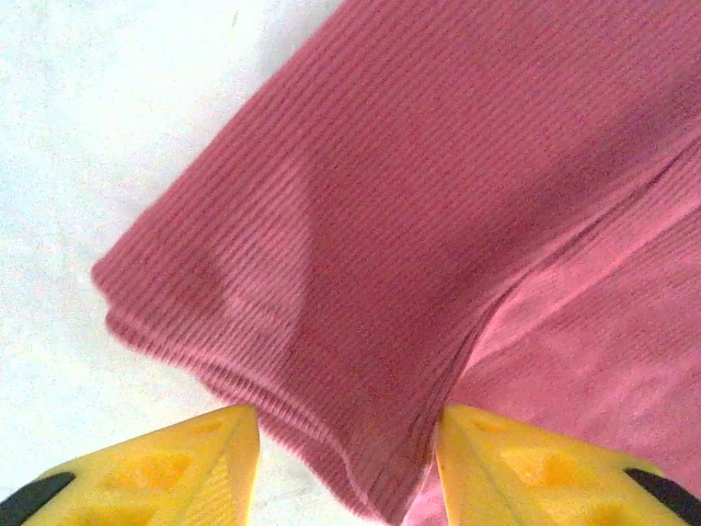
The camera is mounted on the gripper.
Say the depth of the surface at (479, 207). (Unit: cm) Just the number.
9.0
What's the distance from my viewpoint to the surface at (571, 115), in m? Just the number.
0.084
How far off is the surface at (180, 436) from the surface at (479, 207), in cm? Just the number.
7.3
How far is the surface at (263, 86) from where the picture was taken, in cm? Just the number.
7.9
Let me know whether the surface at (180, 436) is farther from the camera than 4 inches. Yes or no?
No.
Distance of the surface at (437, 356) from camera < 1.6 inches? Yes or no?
No.
